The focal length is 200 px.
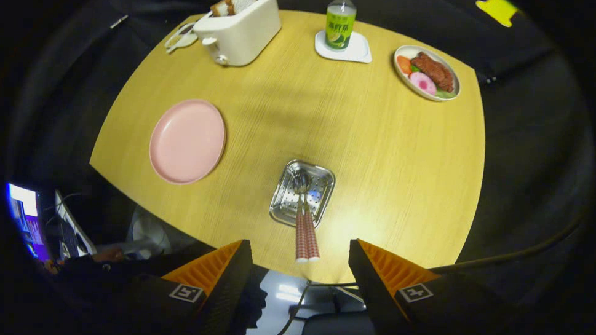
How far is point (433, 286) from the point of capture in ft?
0.202

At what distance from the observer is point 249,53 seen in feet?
1.267

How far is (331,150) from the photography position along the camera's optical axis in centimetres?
36.4

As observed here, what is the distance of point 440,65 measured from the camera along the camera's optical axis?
1.187 feet

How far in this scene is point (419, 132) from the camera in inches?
13.95

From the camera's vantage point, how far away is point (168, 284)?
6.6cm

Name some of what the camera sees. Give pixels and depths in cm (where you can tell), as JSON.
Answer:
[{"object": "spoon", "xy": [305, 228]}, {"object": "pink plate", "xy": [187, 140], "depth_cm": 39.3}, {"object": "white toaster", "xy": [238, 29], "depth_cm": 29.5}, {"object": "round wooden table", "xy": [385, 154], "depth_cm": 35.3}, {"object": "green-labelled bottle", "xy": [341, 19], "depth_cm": 29.3}, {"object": "metal cutlery holder", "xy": [321, 186], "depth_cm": 34.9}]

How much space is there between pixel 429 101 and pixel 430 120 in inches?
2.24

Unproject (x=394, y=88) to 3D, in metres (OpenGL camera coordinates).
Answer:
(0.212, 0.201, -0.379)

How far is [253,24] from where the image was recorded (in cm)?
32.2

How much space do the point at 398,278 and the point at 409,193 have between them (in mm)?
297

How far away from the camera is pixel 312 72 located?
40.7 cm

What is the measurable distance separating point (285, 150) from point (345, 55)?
0.999 feet

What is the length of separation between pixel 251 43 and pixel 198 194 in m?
0.396

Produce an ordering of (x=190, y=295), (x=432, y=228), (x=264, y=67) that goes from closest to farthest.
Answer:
(x=190, y=295) < (x=432, y=228) < (x=264, y=67)

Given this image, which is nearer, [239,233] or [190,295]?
[190,295]

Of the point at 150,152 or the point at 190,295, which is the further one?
the point at 150,152

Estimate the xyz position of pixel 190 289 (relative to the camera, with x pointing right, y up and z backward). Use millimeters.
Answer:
(-50, -64, -67)
